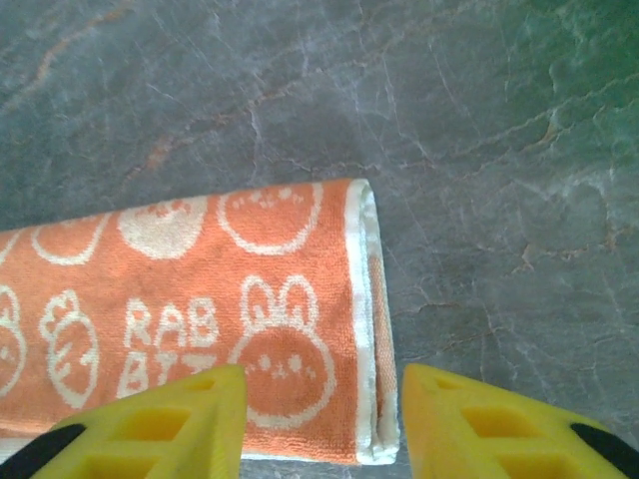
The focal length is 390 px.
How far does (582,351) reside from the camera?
0.15 metres

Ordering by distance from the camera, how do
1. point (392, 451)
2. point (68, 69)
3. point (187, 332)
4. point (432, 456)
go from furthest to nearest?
point (68, 69)
point (187, 332)
point (392, 451)
point (432, 456)

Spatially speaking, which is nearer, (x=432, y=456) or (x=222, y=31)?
(x=432, y=456)

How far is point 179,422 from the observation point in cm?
7.2

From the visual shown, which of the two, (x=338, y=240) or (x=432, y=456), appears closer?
(x=432, y=456)

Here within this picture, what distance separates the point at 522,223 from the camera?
0.524ft

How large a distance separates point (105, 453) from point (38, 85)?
0.908 ft

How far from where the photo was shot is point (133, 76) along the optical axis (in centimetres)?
22.7

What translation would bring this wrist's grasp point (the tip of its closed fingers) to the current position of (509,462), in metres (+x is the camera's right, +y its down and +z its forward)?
(0.028, -0.001, -0.035)

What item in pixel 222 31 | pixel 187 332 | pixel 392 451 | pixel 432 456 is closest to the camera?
pixel 432 456

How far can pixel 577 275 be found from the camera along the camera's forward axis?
0.15 meters

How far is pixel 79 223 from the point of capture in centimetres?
20.4

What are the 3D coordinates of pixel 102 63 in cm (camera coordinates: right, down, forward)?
(-13.5, -10.5, 23.5)

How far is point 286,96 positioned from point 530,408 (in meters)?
0.17

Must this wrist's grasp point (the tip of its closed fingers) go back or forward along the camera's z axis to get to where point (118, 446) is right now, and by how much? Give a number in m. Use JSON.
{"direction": "back", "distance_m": 0.035}

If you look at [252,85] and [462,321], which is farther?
[252,85]

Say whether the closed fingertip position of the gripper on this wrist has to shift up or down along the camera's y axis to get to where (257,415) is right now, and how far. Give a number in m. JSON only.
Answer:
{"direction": "down", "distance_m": 0.042}

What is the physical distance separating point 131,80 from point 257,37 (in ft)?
0.27

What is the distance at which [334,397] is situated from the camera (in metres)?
0.16

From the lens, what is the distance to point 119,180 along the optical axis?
223 millimetres

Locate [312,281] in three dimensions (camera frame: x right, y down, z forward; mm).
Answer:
(-5, 19, 162)

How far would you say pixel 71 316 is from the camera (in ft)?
0.67

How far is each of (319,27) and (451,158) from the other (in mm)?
94

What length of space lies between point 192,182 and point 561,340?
187mm

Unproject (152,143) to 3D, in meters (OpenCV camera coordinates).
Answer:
(-0.096, -0.052, 0.219)

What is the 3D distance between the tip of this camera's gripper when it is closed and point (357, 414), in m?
0.07

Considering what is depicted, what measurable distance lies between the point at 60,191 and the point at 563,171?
0.885 feet
